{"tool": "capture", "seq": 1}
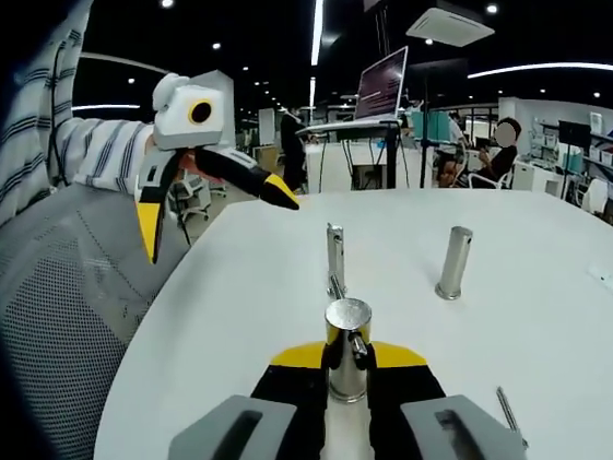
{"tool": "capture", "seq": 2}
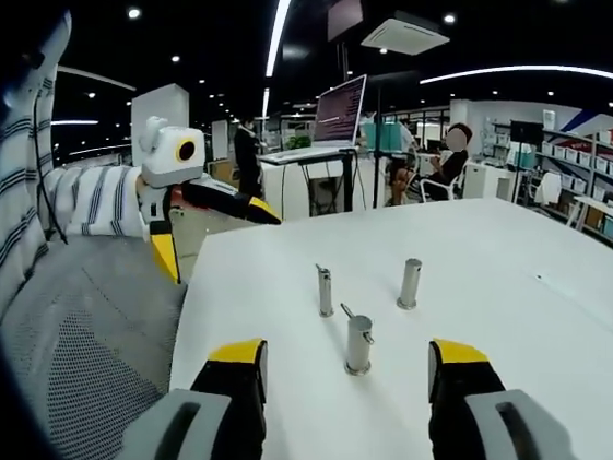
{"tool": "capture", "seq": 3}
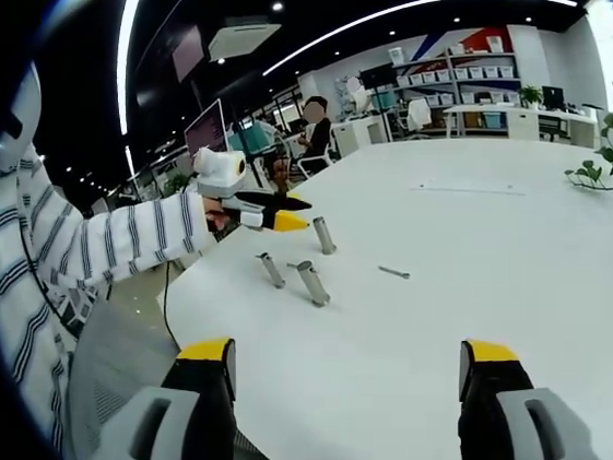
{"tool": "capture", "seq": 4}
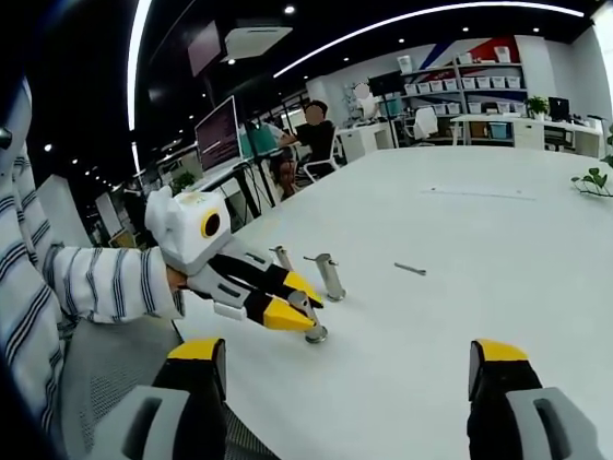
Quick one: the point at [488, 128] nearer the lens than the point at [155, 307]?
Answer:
no
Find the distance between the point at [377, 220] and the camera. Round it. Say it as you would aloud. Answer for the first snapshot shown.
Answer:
thirty-six centimetres
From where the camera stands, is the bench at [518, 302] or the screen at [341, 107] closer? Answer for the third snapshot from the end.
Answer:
the bench
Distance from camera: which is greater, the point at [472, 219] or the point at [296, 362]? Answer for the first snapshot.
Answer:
the point at [472, 219]
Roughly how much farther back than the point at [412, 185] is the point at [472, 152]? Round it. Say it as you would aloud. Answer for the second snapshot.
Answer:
two hundred forty-two centimetres
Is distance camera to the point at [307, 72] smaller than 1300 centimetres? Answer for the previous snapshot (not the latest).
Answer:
yes
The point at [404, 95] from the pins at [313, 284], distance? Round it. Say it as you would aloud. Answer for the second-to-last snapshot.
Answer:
five hundred ninety-eight centimetres
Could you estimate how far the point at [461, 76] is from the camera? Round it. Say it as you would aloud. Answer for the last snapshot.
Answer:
three hundred thirty-six centimetres
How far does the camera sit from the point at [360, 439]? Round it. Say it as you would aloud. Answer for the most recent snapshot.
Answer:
thirteen centimetres
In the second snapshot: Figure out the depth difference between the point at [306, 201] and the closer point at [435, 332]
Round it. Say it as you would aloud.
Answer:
one hundred seventy-eight centimetres
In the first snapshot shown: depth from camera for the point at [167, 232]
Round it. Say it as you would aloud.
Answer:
thirty centimetres
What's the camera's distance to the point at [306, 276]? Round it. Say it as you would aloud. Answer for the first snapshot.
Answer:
twenty-three centimetres
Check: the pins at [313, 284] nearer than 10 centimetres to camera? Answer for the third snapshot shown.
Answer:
no
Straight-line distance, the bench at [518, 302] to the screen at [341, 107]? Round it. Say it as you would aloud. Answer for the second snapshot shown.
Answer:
seventy-four centimetres
